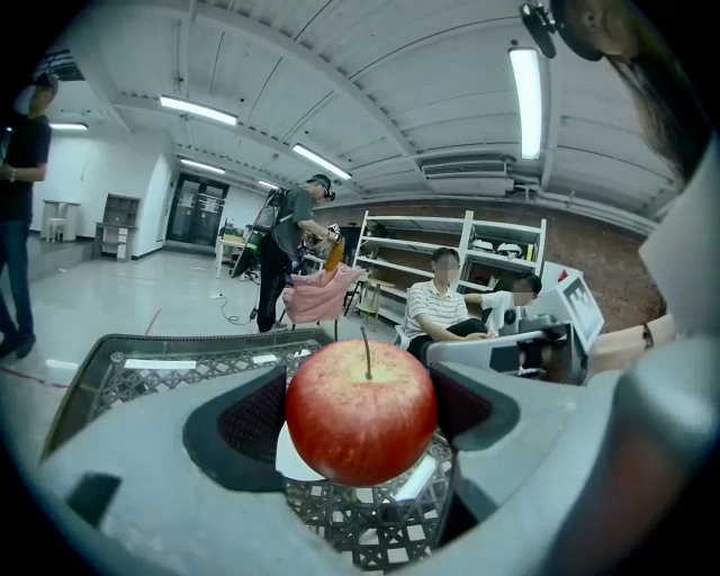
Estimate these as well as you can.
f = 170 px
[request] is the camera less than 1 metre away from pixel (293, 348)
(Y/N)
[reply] Y
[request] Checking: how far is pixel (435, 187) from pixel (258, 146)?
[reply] 3.89 metres
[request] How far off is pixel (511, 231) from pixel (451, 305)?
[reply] 1.76 metres
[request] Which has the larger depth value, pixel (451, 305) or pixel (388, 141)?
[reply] pixel (388, 141)
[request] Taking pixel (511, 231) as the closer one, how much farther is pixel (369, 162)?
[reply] 1.21 metres
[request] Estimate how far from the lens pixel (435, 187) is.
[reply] 2.75 metres
